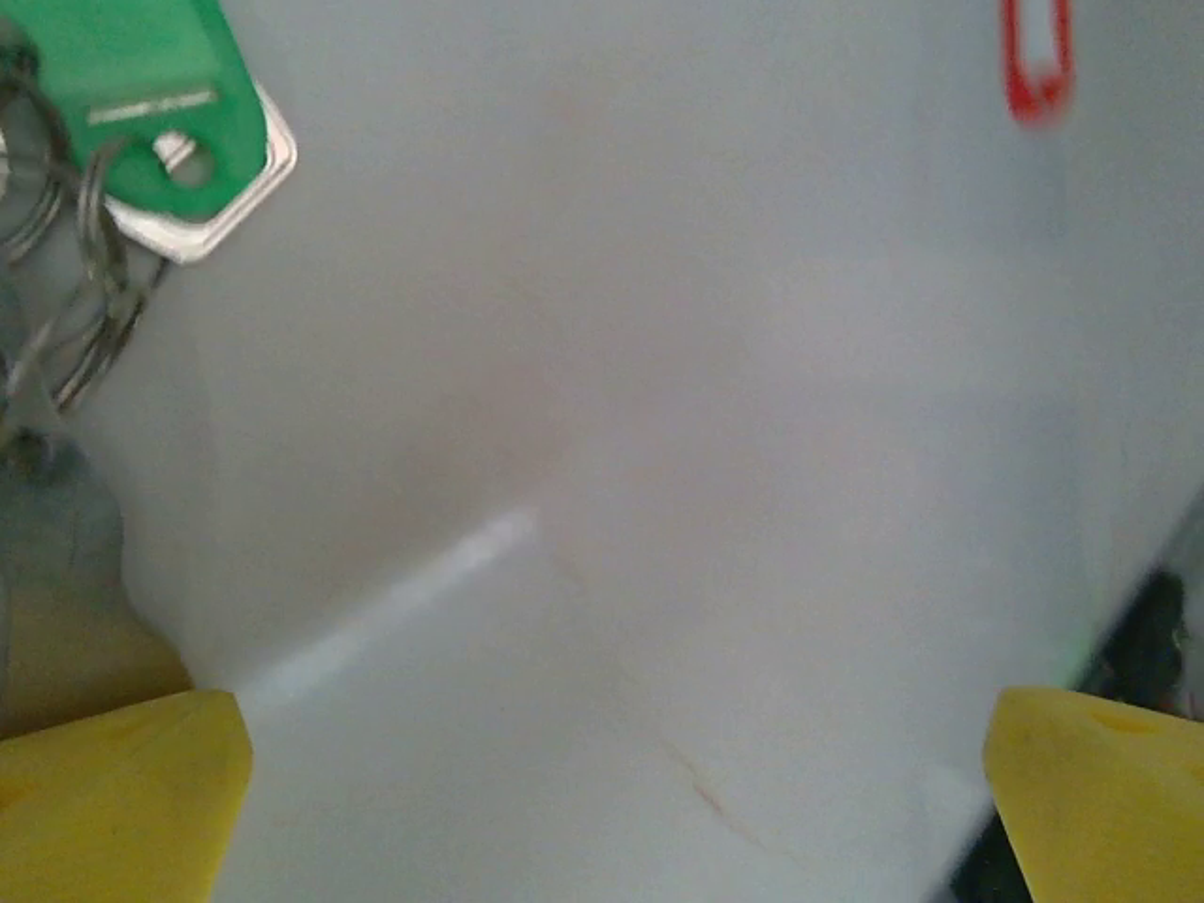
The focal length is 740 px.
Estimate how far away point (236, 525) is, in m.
0.097
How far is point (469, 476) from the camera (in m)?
0.117
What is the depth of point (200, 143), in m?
0.082
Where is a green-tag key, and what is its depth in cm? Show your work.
Location: (162, 85)
Edges: (71, 146), (240, 50)
Size in the image = sqrt((240 - 71)**2 + (146 - 50)**2) = 194 px
Real size ~ 2.1 cm
Distance from the camera = focal length * real size / size in the image = 740 * 2.1 / 194 = 8.0 cm
